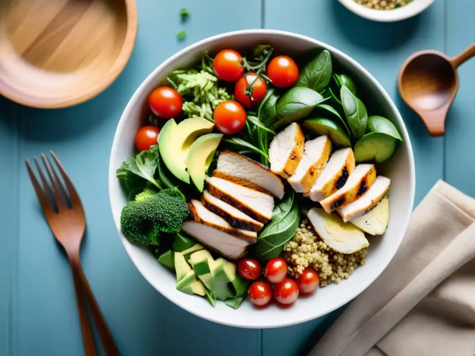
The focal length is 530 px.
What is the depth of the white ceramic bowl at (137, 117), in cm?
45.4
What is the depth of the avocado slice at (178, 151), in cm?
45.1
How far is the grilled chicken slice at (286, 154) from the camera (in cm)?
45.6
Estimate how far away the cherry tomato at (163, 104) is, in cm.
45.9
